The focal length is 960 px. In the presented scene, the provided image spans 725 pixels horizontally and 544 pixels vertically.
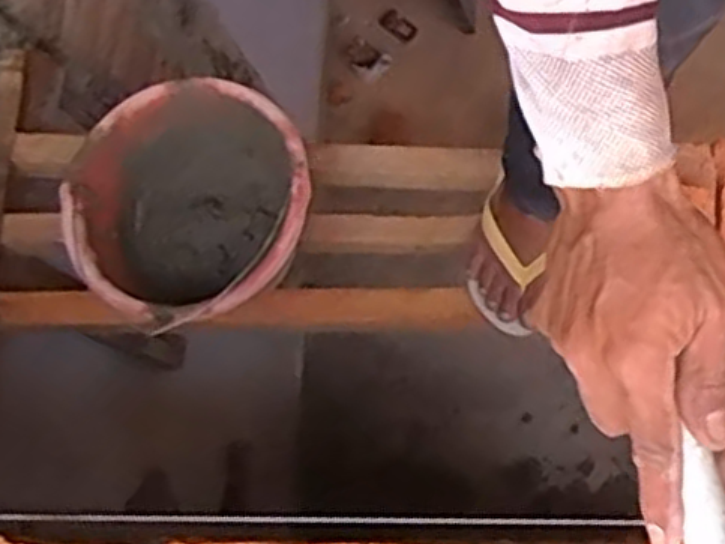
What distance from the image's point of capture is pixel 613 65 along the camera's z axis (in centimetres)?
37.0

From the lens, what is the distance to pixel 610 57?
36.9 cm

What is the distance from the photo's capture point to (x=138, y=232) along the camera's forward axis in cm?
111.6

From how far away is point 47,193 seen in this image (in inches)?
50.66

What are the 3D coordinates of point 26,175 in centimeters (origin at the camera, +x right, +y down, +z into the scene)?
(-38.0, -11.9, 124.2)

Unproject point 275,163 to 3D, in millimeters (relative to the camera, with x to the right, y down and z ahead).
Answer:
(-91, -130, 1162)

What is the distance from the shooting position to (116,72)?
1.70 metres

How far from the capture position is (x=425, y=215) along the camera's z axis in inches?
46.07

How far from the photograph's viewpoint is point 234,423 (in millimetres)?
2131

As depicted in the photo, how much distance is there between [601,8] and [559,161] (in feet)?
0.23

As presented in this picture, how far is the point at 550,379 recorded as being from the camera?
2.68 metres

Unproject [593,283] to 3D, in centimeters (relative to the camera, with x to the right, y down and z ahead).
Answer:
(9.8, 0.5, 39.1)

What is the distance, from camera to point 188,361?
1.81m
